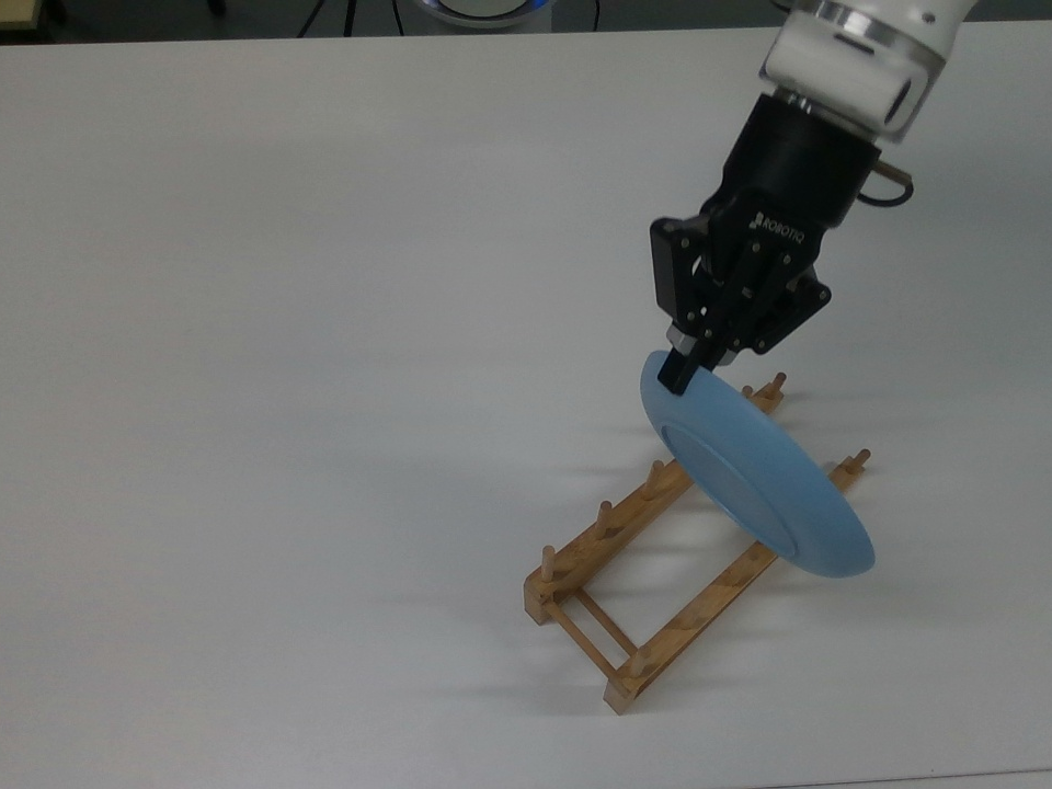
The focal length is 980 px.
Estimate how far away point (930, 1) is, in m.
0.489
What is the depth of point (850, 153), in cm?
51.7
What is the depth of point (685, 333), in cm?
57.5
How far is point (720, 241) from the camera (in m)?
0.543
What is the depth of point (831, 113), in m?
0.516
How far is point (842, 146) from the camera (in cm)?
51.4
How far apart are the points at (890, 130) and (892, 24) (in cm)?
5.7
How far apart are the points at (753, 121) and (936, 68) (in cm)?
9.6
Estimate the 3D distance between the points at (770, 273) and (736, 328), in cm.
3.8
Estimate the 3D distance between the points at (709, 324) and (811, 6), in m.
0.177
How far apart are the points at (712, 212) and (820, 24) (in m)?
0.115
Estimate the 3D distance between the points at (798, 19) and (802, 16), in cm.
0.5
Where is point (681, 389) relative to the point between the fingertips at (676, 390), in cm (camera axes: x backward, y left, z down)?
1.4, -0.1, -0.1
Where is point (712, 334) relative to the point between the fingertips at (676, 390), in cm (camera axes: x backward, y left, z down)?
2.6, -1.8, -3.3
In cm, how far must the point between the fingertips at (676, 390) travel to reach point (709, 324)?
5.1
